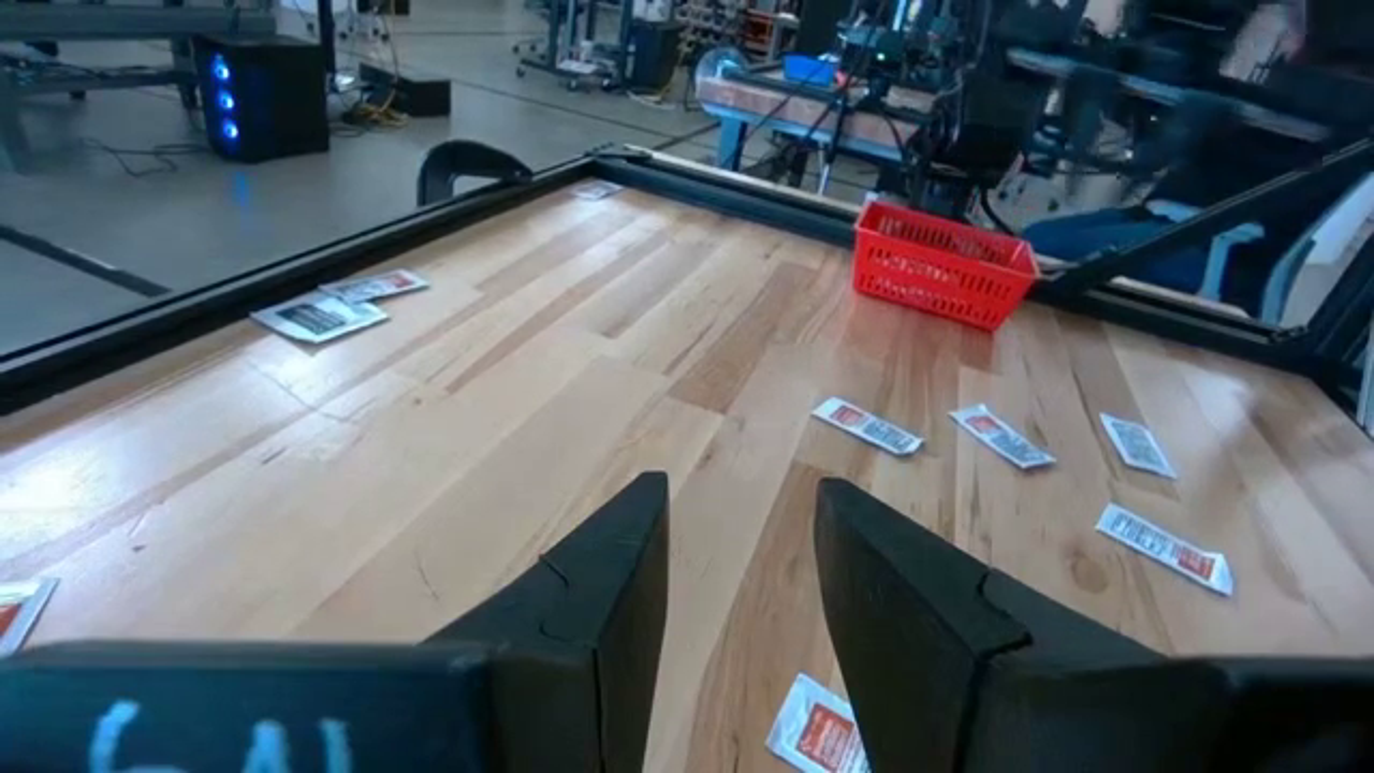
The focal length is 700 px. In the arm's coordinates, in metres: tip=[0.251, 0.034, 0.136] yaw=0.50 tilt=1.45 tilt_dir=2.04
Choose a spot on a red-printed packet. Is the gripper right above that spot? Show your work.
Red-printed packet: pixel (812, 739)
Going straight down, the gripper lands: below the picture
Offset right in the picture ≈ 0.058 m
Offset up in the picture ≈ 0.069 m
Picture right, in the arm's axes = (cos(yaw), sin(yaw)) = (cos(0.50), sin(0.50)) = (0.878, 0.479)
Picture up, in the arm's axes = (-sin(yaw), cos(yaw)) = (-0.479, 0.878)
Move = offset right · picture right + offset up · picture up = 0.058 · (0.878, 0.479) + 0.069 · (-0.479, 0.878) = (0.018, 0.088) m
New position = tip + move = (0.251, 0.034) + (0.018, 0.088) = (0.269, 0.122) m
Length of the move = √(0.018² + 0.088²) = 0.090 m
Lined up (within 0.02 m)? 0.090 ≥ 0.02, so no
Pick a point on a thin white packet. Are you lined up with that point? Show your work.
Thin white packet: pixel (1194, 561)
Going straight down, the gripper lands: below the picture
Offset right in the picture ≈ 0.284 m
Offset up in the picture ≈ 0.194 m
Picture right, in the arm's axes = (cos(yaw), sin(yaw)) = (cos(0.50), sin(0.50)) = (0.878, 0.479)
Picture up, in the arm's axes = (-sin(yaw), cos(yaw)) = (-0.479, 0.878)
Move = offset right · picture right + offset up · picture up = 0.284 · (0.878, 0.479) + 0.194 · (-0.479, 0.878) = (0.156, 0.306) m
New position = tip + move = (0.251, 0.034) + (0.156, 0.306) = (0.407, 0.340) m
Length of the move = √(0.156² + 0.306²) = 0.343 m
Lined up (within 0.02 m)? 0.343 ≥ 0.02, so no
